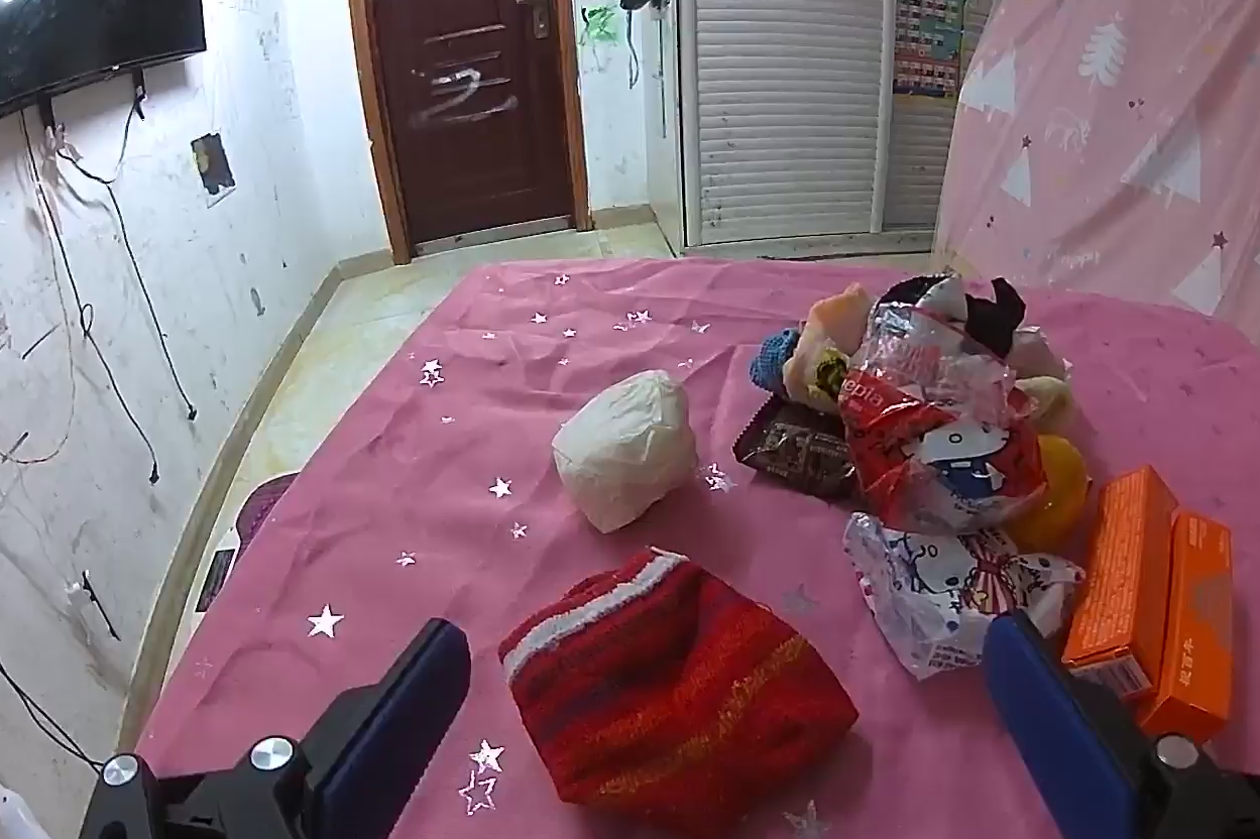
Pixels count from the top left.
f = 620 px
- If y counts upward from the bottom of the image, does max(y of the white paper ball, y of the crinkled cartoon wrapper) equal the y of the white paper ball?
- yes
- If the robot exchanged the positions of the red knit hat and the crinkled cartoon wrapper, would the red knit hat appear on the left or right of the crinkled cartoon wrapper?
- right
- If the red knit hat were stacked directly on top of the crinkled cartoon wrapper, which way would the red knit hat have to shift sideways in the image: left or right?
- right
